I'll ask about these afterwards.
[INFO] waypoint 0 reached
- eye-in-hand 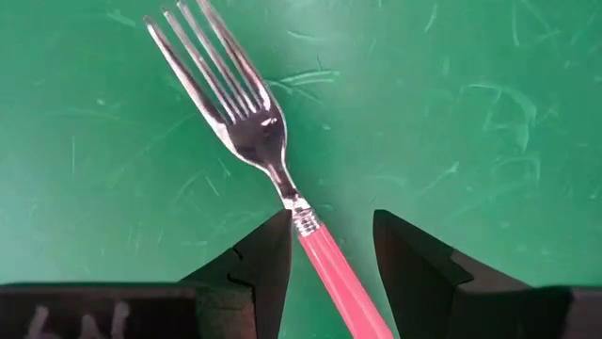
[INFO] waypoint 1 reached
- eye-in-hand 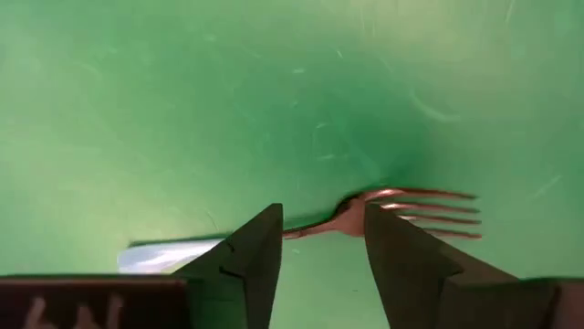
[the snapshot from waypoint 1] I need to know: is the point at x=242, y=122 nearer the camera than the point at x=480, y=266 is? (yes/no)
No.

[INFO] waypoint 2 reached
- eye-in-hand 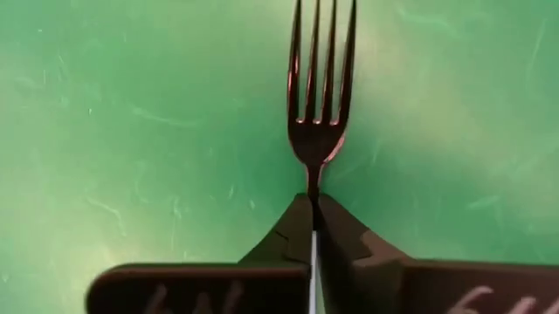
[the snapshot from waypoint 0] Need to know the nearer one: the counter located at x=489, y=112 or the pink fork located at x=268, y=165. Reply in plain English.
That would be the pink fork.

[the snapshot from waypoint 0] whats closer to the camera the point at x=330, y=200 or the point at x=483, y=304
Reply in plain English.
The point at x=483, y=304 is nearer the lens.

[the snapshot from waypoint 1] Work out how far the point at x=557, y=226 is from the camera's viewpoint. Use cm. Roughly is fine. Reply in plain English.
Roughly 12 cm.

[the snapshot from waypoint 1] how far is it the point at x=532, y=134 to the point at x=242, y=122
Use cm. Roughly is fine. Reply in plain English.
About 12 cm.

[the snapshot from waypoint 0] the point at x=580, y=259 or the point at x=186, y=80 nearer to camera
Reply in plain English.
The point at x=186, y=80 is the nearer one.

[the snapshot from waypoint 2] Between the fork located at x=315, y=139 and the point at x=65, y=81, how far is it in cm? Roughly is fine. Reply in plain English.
Approximately 10 cm.

